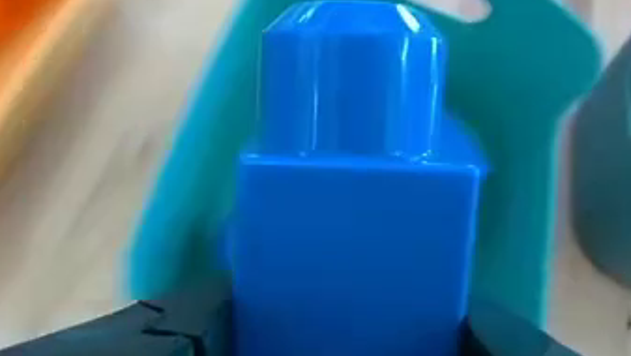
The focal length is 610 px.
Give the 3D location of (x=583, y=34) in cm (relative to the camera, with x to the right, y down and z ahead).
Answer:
(11.3, -6.1, 26.8)

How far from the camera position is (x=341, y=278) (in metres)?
0.085

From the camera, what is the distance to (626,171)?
0.282m

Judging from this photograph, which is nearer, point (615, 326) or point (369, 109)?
point (369, 109)

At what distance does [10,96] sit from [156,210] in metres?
0.076

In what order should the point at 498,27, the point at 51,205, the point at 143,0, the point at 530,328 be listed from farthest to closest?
the point at 143,0 → the point at 498,27 → the point at 51,205 → the point at 530,328

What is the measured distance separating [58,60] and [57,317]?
105mm

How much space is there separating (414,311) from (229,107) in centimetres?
16.4

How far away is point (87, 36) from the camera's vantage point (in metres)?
0.278

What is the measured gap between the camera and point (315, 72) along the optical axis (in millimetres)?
86

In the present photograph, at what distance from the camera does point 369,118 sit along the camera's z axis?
0.283ft

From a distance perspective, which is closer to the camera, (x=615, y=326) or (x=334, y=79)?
(x=334, y=79)

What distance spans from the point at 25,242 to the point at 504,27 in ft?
0.743

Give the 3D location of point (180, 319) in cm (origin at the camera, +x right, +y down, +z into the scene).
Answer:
(-1.8, 1.9, 7.9)

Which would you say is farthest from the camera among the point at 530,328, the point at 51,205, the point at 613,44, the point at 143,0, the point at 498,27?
the point at 613,44

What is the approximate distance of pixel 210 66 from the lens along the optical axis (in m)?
0.202

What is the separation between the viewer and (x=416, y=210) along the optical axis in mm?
84

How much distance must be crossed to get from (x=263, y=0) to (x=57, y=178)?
114mm

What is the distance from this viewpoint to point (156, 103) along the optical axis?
282 mm

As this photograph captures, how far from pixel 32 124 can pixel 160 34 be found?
0.085m

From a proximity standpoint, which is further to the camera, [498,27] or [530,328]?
[498,27]

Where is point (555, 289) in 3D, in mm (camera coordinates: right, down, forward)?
(114, 53, 297)

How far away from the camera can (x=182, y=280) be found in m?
0.209
